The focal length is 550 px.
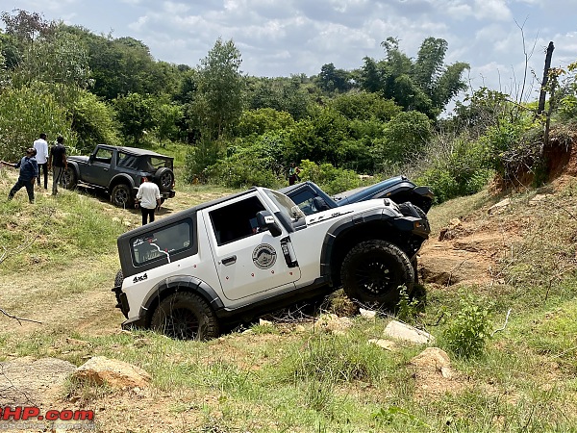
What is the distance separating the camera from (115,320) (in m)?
8.48

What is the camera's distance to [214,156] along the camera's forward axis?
103ft

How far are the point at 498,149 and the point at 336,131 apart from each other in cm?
2020

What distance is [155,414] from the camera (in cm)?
369

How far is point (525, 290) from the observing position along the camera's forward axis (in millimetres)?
6812

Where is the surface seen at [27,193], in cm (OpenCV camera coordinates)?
(-660, -57, 1402)

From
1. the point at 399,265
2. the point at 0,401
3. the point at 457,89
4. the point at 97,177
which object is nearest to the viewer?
the point at 0,401

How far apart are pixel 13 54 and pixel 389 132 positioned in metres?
39.6

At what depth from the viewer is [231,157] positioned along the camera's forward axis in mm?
29481

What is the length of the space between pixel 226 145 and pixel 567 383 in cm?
2957

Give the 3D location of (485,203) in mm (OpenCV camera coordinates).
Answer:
(4262, -282, 11825)

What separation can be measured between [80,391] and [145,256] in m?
3.40

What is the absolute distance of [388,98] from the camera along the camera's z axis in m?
52.3

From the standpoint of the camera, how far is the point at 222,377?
4.66 metres

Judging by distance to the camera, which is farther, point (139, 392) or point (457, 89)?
point (457, 89)

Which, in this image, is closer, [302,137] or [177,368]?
[177,368]

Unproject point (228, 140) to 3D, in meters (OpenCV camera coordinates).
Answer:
(-3.77, -4.80, 34.57)

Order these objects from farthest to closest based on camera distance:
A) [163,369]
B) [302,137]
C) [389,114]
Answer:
[389,114]
[302,137]
[163,369]

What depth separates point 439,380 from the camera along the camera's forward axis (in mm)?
4592

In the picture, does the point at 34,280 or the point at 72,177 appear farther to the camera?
the point at 72,177

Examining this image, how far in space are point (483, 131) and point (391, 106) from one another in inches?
941

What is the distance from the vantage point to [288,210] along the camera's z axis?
742 centimetres

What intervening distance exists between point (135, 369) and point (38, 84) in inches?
1019
